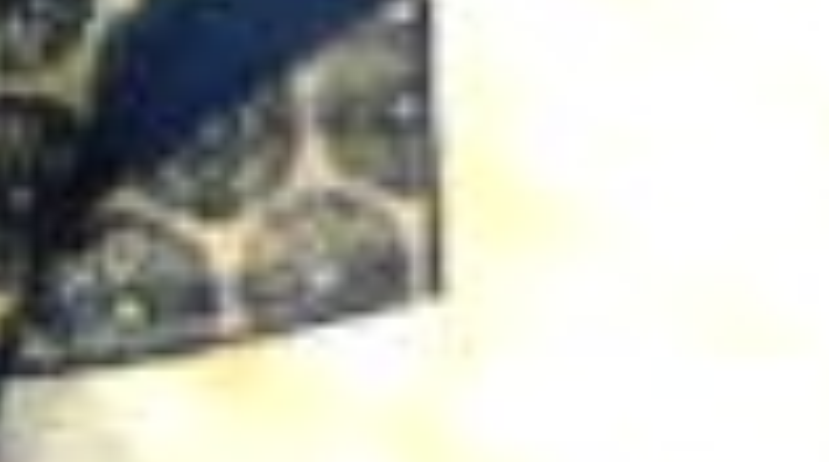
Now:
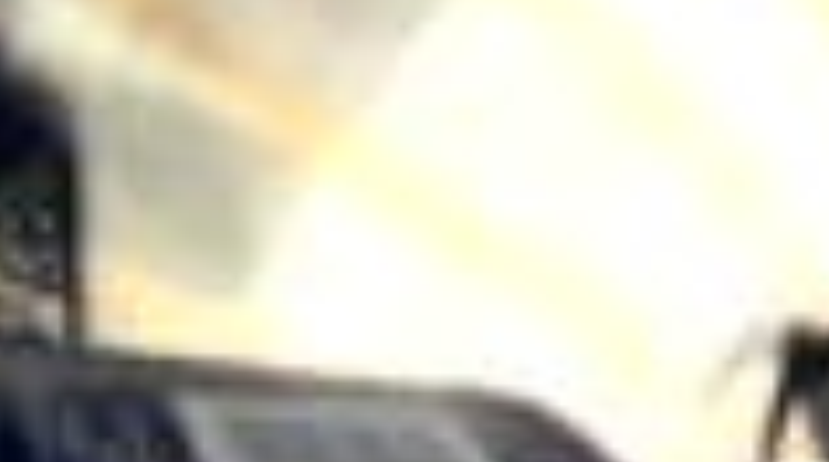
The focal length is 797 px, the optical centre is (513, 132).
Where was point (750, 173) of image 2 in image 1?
out of view
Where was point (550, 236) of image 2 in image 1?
out of view
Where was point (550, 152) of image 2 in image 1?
out of view
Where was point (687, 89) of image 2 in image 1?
out of view
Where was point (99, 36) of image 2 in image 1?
out of view
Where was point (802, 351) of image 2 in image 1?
out of view
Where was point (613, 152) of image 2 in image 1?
out of view
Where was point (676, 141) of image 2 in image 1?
out of view
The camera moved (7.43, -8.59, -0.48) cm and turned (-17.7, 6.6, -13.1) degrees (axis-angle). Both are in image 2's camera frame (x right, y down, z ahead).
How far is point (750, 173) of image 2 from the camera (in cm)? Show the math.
Same point in image 1: out of view, so can't triangulate
Estimated depth ≈ 24.1 cm
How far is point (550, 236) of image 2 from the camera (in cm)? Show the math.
Same point in image 1: out of view, so can't triangulate
Estimated depth ≈ 22.5 cm
